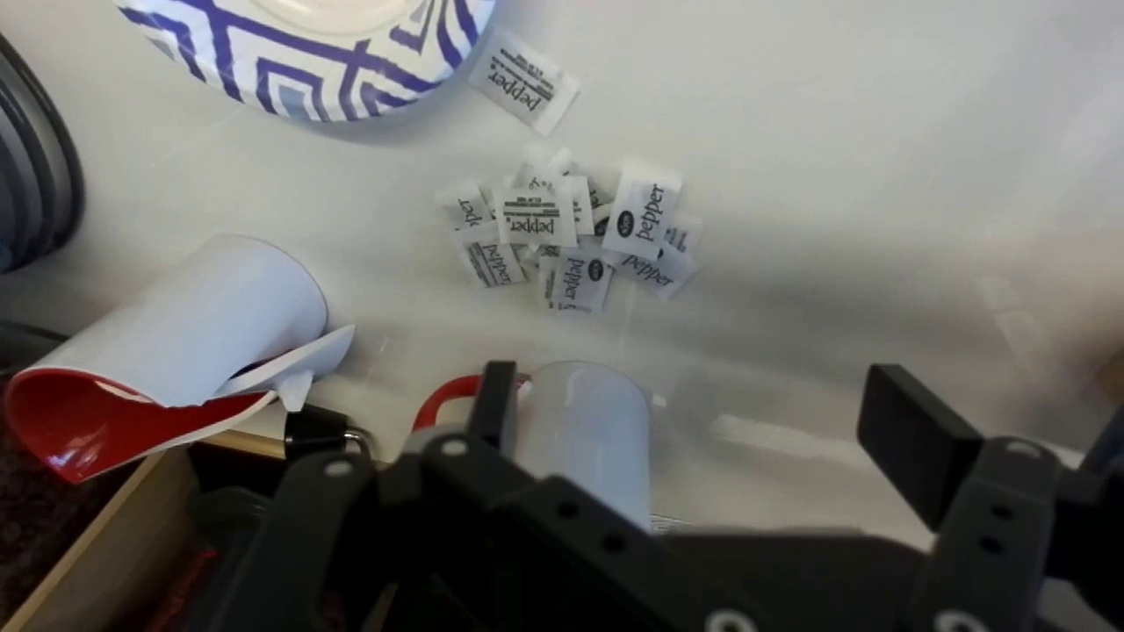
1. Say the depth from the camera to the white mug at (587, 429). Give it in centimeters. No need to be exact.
Approximately 29 centimeters.
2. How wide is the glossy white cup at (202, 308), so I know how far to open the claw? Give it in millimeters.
I'd estimate 67 millimeters.
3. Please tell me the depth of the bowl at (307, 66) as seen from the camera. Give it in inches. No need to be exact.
Maybe 9 inches.
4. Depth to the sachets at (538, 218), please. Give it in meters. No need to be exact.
0.28 meters.
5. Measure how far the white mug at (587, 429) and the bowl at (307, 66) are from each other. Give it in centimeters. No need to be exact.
Just about 19 centimeters.
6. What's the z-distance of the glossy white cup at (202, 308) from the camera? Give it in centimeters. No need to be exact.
28 centimeters from the camera.
